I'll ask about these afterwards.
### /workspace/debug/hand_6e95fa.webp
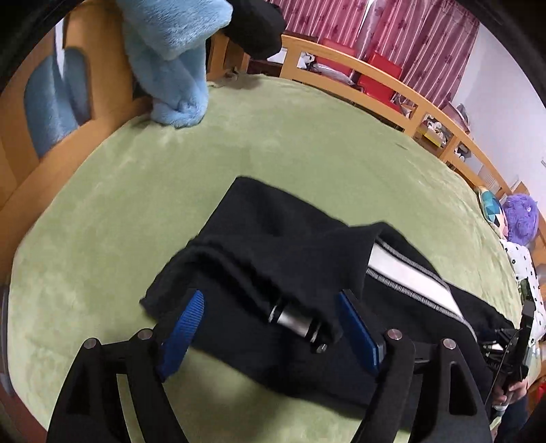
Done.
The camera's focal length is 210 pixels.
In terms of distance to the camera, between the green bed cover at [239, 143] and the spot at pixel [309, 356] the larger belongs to the green bed cover at [239, 143].
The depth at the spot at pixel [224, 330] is 16 cm.
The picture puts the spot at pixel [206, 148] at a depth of 34 cm.
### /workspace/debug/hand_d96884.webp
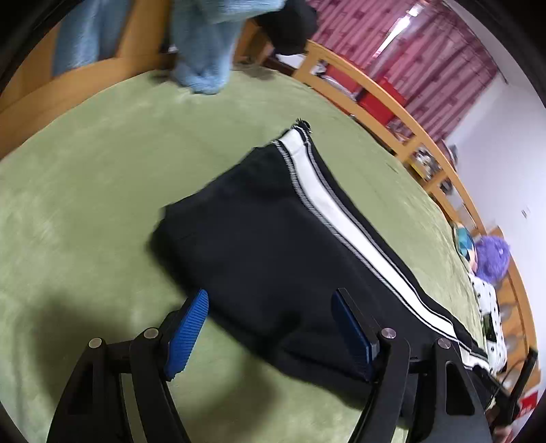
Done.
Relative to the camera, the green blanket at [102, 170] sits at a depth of 15 cm.
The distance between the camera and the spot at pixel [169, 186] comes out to 18 cm.
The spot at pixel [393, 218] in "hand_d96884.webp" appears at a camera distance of 44 cm.
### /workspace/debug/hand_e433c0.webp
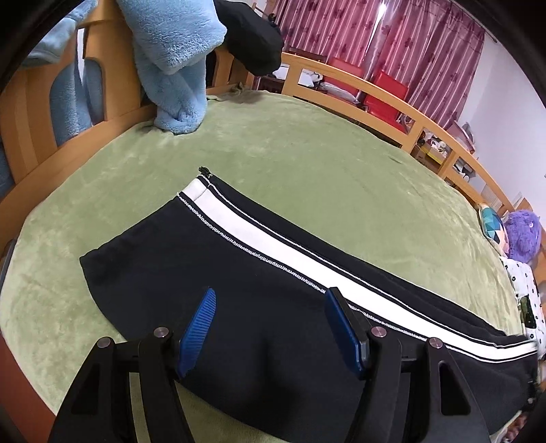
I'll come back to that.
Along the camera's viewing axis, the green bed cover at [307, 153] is 50 cm out.
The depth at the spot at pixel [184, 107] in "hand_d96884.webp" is 27 cm.
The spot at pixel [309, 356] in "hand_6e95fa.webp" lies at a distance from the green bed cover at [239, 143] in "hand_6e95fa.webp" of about 36 cm.
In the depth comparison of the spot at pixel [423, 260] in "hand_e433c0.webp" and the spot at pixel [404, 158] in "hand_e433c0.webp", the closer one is the spot at pixel [423, 260] in "hand_e433c0.webp".
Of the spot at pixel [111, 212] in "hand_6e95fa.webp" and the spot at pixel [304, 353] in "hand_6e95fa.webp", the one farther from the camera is the spot at pixel [111, 212] in "hand_6e95fa.webp".
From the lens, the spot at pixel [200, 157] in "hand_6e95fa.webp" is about 31 cm away.
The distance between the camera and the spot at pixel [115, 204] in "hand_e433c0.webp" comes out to 25 cm.
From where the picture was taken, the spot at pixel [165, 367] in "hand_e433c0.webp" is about 6 cm away.
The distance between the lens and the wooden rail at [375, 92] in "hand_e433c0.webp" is 69 cm.
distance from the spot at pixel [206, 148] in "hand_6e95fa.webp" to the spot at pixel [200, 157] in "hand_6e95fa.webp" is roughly 4 cm
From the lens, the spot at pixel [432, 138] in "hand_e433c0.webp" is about 128 cm away.
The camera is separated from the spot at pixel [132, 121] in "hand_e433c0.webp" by 38 cm.
